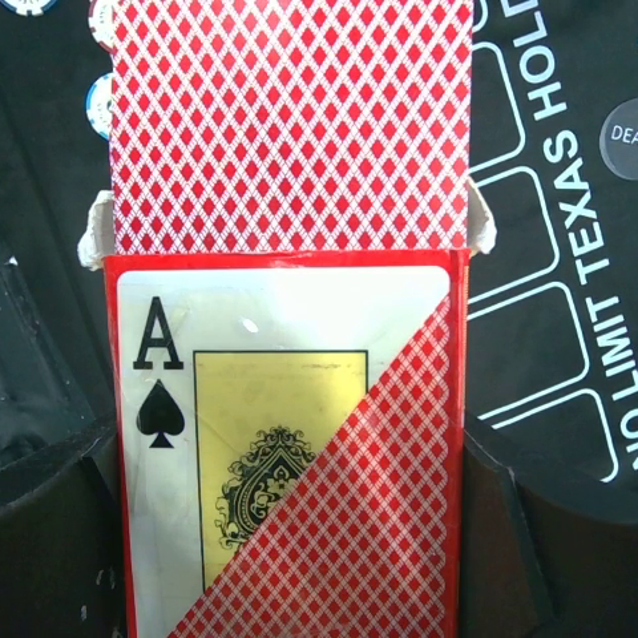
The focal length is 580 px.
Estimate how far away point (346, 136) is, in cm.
9.8
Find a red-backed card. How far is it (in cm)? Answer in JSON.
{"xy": [290, 355], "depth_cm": 10.2}
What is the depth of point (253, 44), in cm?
9.8
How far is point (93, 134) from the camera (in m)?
0.338
